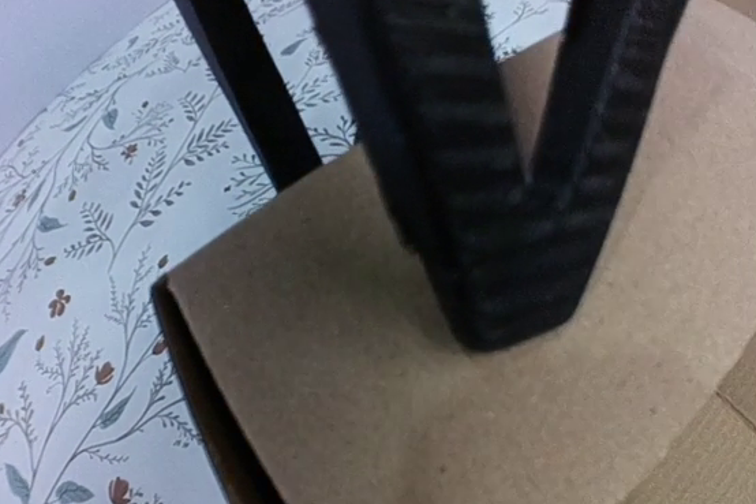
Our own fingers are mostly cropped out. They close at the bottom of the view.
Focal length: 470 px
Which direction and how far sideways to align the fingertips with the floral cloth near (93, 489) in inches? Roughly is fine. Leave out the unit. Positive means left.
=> +5
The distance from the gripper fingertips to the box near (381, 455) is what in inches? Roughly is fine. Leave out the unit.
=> 2
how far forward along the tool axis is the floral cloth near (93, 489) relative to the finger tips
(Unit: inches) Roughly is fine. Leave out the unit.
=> 1
